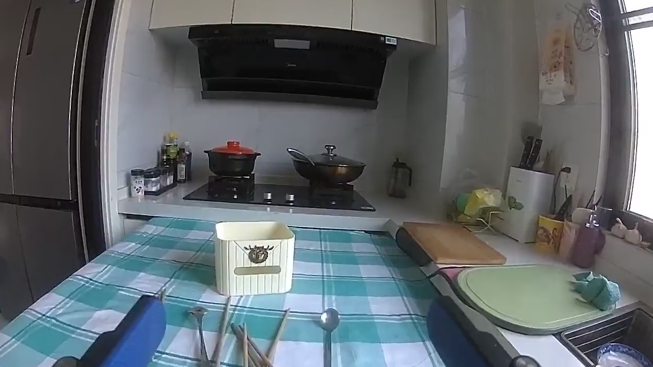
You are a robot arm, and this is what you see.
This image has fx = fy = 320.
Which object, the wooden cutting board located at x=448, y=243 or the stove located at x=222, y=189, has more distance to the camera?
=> The stove
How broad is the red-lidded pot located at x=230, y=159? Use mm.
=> 206 millimetres
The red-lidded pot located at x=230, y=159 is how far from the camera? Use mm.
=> 1320 millimetres
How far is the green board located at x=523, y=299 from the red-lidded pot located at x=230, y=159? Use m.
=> 1.165 metres
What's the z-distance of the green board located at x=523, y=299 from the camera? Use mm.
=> 485 millimetres
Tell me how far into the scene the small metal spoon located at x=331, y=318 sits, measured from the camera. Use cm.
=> 55.4 centimetres
